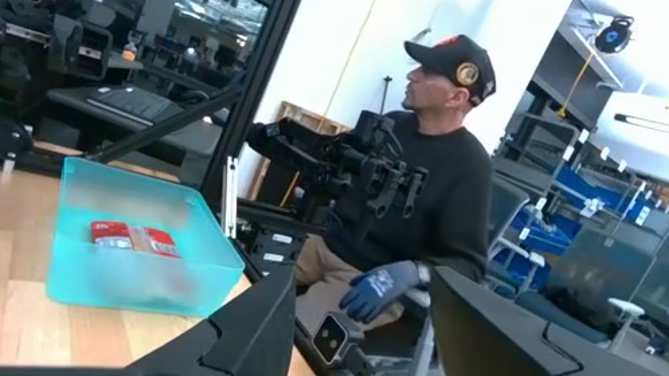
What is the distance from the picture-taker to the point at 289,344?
93mm

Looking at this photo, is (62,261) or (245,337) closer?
(245,337)

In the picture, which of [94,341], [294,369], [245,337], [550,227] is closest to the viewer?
[245,337]

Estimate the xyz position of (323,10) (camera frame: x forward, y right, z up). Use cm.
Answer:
(323.9, -8.7, 130.1)

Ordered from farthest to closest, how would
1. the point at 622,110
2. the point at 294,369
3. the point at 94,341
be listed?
the point at 622,110 → the point at 294,369 → the point at 94,341

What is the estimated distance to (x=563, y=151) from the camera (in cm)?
352.2

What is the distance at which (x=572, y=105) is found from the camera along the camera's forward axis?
13.318ft

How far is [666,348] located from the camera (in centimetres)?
393.1

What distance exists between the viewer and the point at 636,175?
12.845 feet

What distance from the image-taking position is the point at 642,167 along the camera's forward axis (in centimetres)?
390.6

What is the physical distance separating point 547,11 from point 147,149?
3.391 meters

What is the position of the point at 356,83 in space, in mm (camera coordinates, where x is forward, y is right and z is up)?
(3459, 170, 813)

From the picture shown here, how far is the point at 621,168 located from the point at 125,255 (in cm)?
432.5

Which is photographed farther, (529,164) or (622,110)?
(622,110)

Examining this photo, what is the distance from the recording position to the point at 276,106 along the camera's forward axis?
3.382 metres

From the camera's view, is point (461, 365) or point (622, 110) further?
point (622, 110)

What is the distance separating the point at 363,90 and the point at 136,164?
2.790 metres

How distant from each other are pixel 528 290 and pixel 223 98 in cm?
264.4

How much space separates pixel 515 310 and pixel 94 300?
42.1 centimetres

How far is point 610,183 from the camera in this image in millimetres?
3757

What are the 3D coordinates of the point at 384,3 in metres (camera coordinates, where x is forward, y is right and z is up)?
(3.261, 0.366, 1.353)

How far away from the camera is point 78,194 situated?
22.75 inches

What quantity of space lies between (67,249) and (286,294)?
0.365 meters
